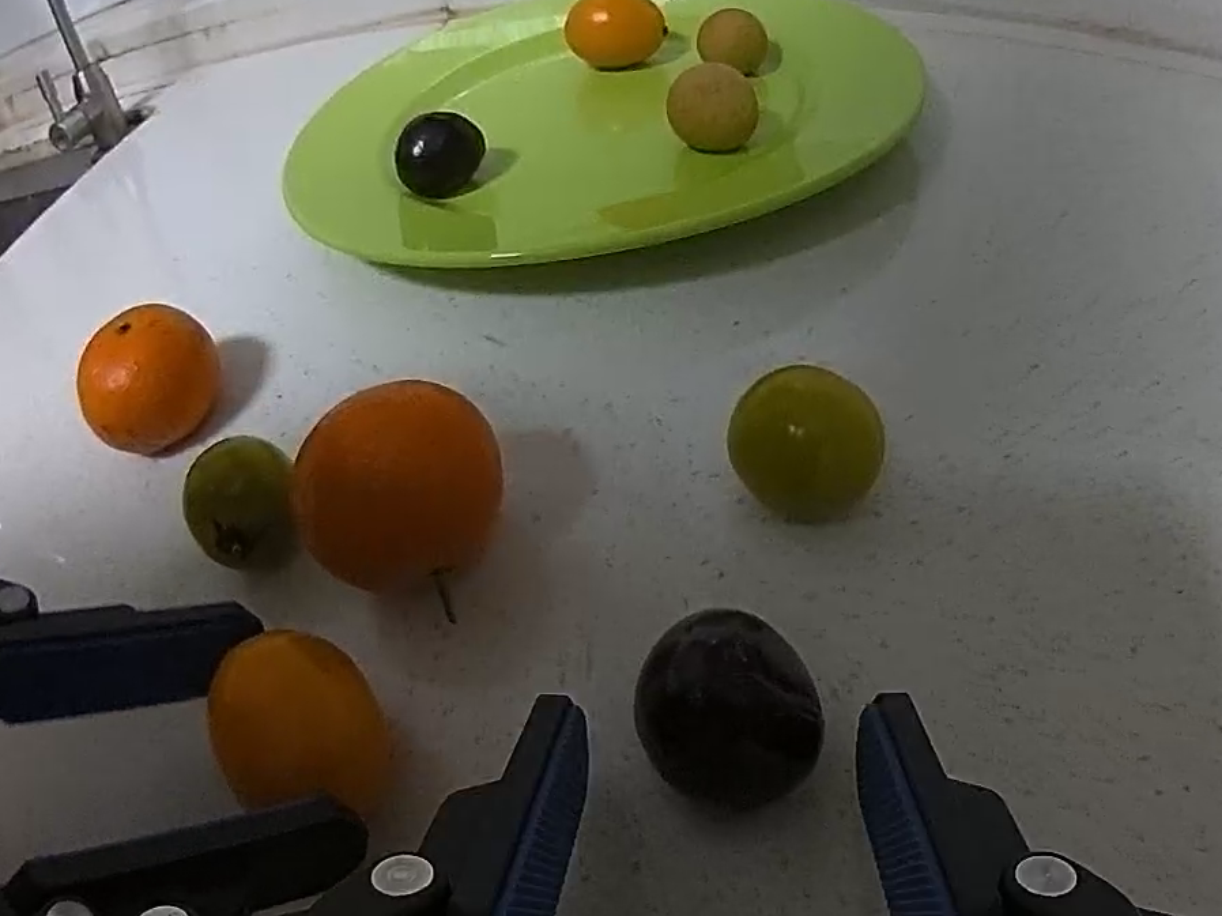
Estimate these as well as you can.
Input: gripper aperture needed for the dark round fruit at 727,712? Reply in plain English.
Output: To grasp the dark round fruit at 727,712, the gripper must open about 2.7 cm.
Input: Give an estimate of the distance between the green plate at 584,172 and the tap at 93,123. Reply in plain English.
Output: Straight-line distance, the green plate at 584,172 to the tap at 93,123: 37.7 cm.
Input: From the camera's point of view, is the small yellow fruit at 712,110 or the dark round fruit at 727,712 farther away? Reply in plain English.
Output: Out of the dark round fruit at 727,712 and the small yellow fruit at 712,110, the one further from the camera is the small yellow fruit.
